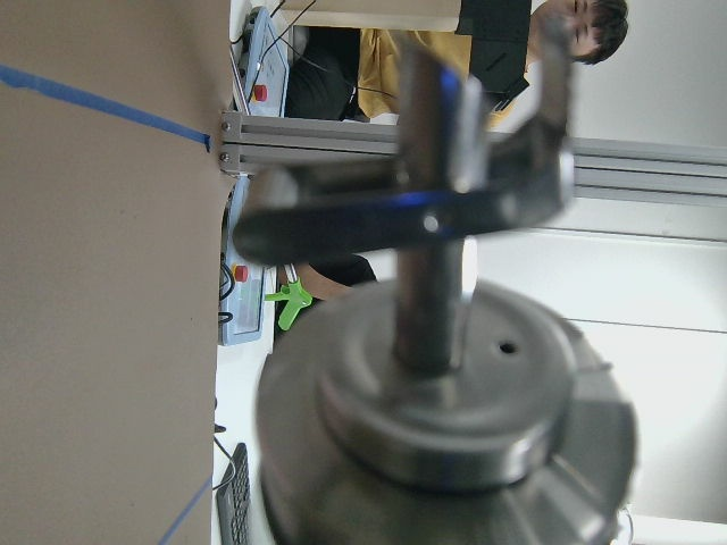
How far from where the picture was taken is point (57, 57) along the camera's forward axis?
31.3 centimetres

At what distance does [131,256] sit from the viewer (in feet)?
1.370

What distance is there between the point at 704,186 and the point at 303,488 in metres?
0.580

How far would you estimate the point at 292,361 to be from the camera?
0.142 m

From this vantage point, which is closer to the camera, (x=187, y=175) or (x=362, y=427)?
(x=362, y=427)

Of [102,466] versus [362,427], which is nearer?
[362,427]

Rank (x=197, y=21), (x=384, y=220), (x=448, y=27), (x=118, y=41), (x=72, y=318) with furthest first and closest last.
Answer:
(x=448, y=27), (x=197, y=21), (x=118, y=41), (x=72, y=318), (x=384, y=220)

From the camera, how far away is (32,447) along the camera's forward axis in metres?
0.319

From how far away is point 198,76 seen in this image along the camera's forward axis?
51.3 cm

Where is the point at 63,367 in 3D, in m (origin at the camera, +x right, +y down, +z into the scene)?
(-0.197, 0.063, 0.343)

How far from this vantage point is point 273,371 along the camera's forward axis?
5.56 inches

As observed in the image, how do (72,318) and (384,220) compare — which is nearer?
(384,220)

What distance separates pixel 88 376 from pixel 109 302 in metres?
0.055

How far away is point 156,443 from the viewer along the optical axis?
0.490 m

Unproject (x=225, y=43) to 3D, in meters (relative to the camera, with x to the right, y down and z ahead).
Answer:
(-0.153, -0.250, 0.577)

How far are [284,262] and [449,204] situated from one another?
0.036 m

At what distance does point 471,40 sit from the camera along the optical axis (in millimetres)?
1162

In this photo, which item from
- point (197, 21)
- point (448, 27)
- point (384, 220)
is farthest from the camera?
point (448, 27)

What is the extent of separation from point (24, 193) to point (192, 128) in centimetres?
23.4

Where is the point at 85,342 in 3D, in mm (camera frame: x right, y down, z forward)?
(-195, 50, 366)

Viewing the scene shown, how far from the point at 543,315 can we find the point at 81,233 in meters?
0.316

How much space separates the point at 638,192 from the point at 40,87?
1.764ft

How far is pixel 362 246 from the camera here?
10.9 centimetres
